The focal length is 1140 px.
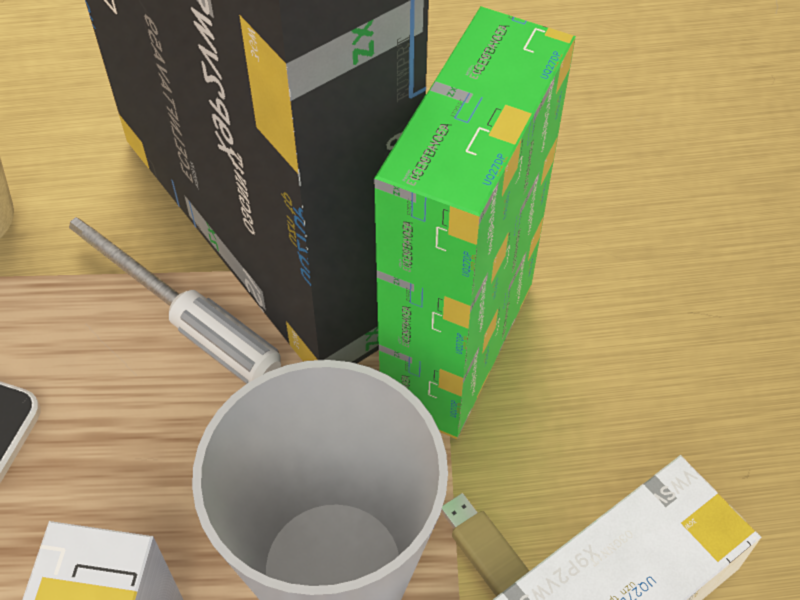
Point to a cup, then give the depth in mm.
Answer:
(321, 483), 486 mm

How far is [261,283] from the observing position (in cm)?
53.3

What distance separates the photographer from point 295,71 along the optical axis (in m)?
0.37

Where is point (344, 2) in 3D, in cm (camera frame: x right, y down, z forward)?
(-1.7, -9.4, 35.8)

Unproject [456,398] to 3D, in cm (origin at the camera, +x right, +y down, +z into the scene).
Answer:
(2.4, 4.3, 49.0)

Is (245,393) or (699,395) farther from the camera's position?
(699,395)

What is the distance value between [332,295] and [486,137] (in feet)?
0.38

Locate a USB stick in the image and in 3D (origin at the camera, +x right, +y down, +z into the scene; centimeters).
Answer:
[483, 545], at (3.6, 10.5, 48.4)

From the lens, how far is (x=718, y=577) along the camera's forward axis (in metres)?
0.46

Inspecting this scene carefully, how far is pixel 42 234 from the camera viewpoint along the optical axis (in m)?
0.59

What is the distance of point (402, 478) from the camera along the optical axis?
45.5 centimetres

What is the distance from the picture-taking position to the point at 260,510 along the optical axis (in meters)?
0.47

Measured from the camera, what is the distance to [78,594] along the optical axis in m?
0.39

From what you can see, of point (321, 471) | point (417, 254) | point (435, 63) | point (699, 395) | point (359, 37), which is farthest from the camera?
point (435, 63)

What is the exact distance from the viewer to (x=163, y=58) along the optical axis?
475 mm

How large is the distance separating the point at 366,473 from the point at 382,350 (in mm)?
52

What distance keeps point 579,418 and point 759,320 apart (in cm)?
10.8

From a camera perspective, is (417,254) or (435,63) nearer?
(417,254)

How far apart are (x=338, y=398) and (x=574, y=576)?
117 millimetres
